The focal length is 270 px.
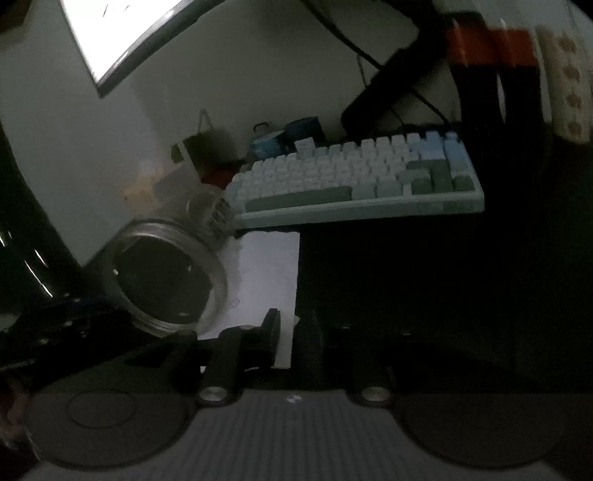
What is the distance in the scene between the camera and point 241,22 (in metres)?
0.415

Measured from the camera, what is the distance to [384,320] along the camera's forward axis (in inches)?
6.11

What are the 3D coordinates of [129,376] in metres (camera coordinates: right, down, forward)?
(-0.043, 0.034, 0.058)

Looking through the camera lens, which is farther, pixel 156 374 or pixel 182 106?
pixel 182 106

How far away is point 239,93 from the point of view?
0.530 metres

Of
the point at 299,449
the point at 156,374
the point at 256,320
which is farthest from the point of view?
the point at 256,320

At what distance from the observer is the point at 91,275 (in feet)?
1.291

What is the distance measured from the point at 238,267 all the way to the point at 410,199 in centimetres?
16.4

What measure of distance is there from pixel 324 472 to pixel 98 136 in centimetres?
110.5

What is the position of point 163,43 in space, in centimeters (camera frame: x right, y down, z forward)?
(-16.2, -25.3, 24.9)

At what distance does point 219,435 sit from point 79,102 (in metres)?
1.155

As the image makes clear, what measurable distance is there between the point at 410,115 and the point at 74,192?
1.385 m

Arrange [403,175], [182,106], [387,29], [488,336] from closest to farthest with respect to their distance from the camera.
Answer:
[488,336]
[403,175]
[387,29]
[182,106]

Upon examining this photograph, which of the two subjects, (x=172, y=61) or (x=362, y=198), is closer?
(x=362, y=198)

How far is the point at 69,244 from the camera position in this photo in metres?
0.991

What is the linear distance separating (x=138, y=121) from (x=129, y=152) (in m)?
0.136

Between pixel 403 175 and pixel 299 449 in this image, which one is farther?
pixel 403 175

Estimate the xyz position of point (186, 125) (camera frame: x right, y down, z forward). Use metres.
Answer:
(-0.271, -0.310, 0.627)

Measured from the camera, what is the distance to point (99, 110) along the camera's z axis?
2.240 feet

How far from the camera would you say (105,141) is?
0.767 m

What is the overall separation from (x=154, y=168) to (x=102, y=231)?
3.264 ft

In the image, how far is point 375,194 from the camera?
240mm

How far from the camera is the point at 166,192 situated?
40.6 cm
